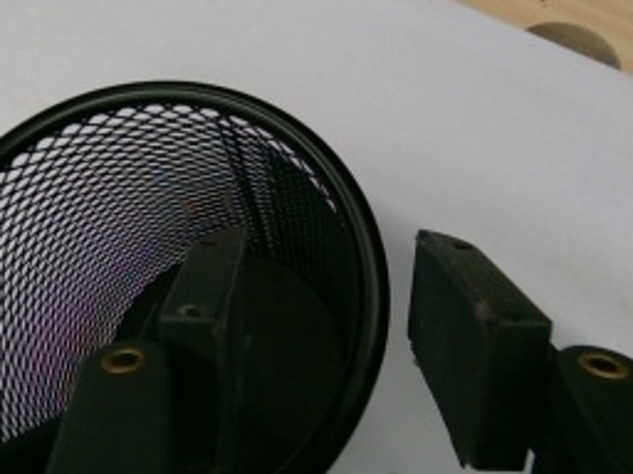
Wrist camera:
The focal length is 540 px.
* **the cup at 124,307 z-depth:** 181mm
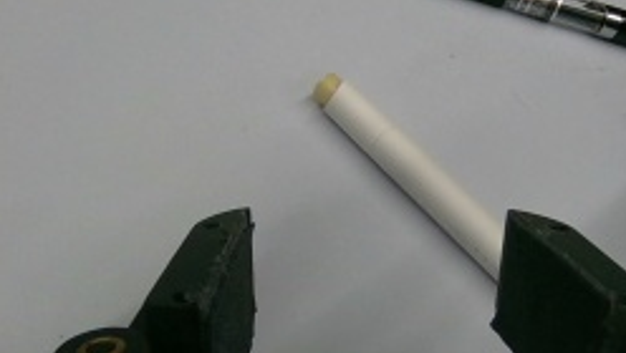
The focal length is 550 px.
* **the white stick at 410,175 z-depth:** 168mm
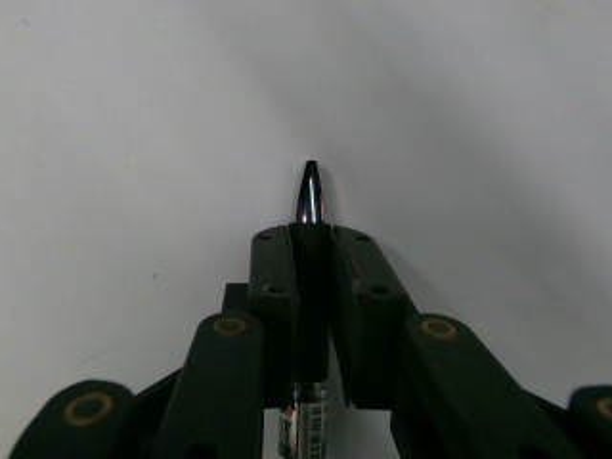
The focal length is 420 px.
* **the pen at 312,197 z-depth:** 109mm
